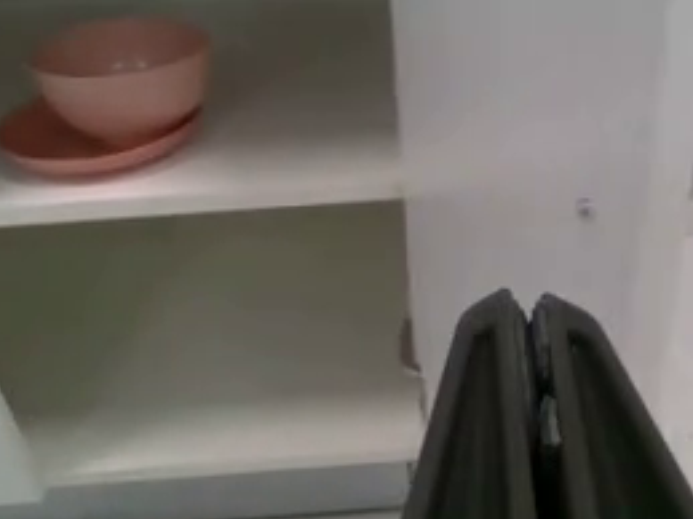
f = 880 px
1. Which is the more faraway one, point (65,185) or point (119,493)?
That would be point (119,493).
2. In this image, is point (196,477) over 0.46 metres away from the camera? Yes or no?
yes
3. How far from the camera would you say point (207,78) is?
About 0.754 metres from the camera.
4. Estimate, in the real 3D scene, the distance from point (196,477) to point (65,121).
Best guess: 0.342 metres.
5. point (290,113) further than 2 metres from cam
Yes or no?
no
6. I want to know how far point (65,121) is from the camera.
It's about 0.759 metres away.
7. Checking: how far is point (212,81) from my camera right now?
About 0.816 metres.
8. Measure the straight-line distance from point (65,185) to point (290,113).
Straight line: 0.185 metres.
